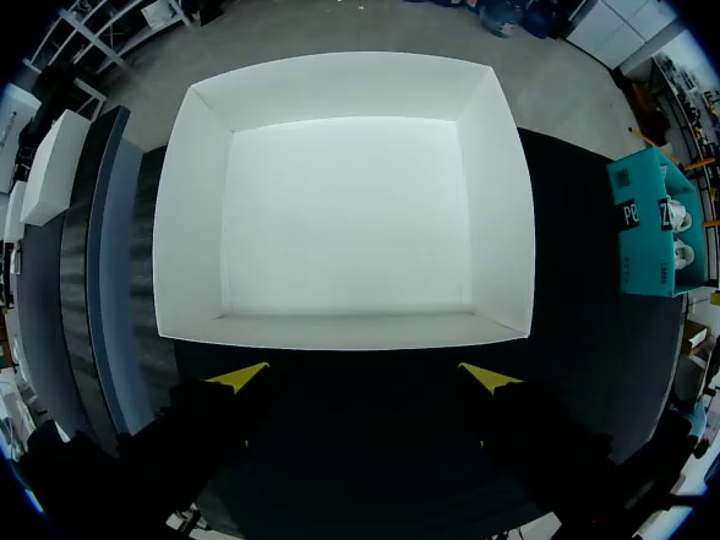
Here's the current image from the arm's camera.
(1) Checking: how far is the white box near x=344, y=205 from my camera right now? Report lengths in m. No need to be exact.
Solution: approximately 0.35 m
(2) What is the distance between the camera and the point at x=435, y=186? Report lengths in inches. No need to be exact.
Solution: approximately 14 in
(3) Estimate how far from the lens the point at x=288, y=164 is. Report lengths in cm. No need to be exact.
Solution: approximately 35 cm
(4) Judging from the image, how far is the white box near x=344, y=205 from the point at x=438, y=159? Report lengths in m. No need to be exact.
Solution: approximately 0.16 m
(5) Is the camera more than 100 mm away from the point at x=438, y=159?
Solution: yes
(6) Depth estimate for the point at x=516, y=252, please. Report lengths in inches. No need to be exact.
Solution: approximately 9 in
